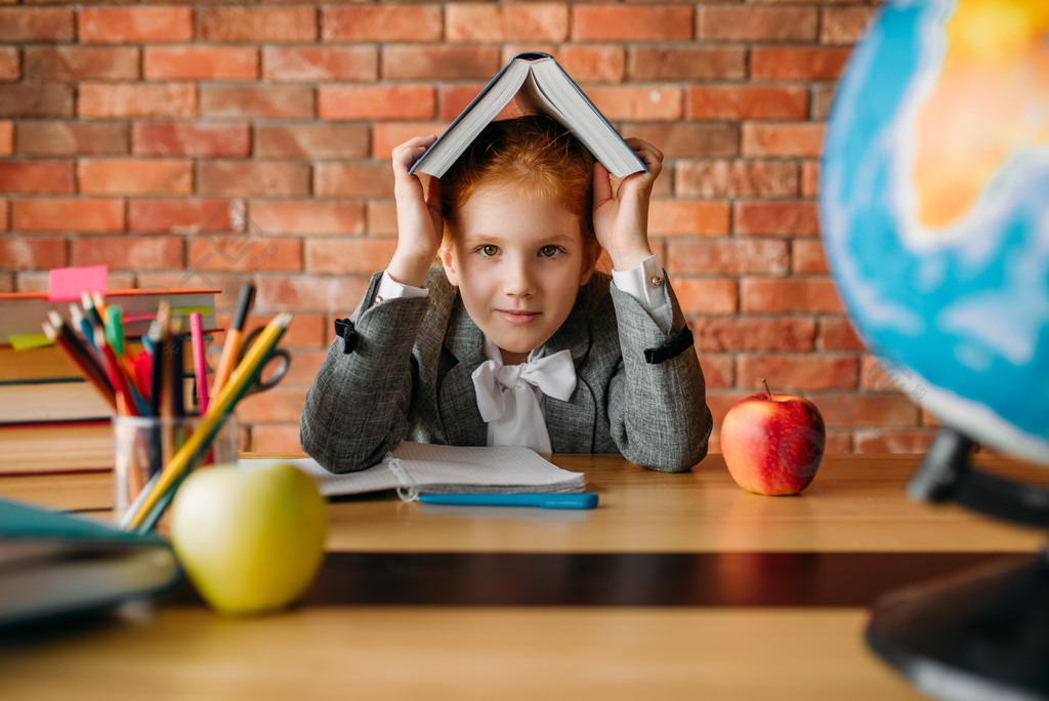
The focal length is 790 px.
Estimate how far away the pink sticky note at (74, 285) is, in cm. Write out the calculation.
Edges: (48, 285), (106, 281)
Physical size across the view ≈ 5.1 cm
Size in pixels = √((106 - 48)² + (285 - 281)²) = 58 px
Depth = focal length · physical size / size in pixels = 790 · 5.1 / 58 = 69.5 cm
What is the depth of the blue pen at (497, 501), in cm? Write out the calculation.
Edges: (417, 500), (599, 500)
Physical size across the view ≈ 16.4 cm
Size in pixels = 599 - 417 = 182 px
Depth = focal length · physical size / size in pixels = 790 · 16.4 / 182 = 71.2 cm
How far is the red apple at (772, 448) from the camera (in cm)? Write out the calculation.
Edges: (768, 388), (768, 495)
Physical size across the view ≈ 10.8 cm
Size in pixels = 495 - 388 = 107 px
Depth = focal length · physical size / size in pixels = 790 · 10.8 / 107 = 79.7 cm
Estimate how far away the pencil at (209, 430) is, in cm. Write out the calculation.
Edges: (291, 316), (132, 531)
Physical size across the view ≈ 18.5 cm
Size in pixels = √((291 - 132)² + (531 - 316)²) = 267 px
Depth = focal length · physical size / size in pixels = 790 · 18.5 / 267 = 54.7 cm
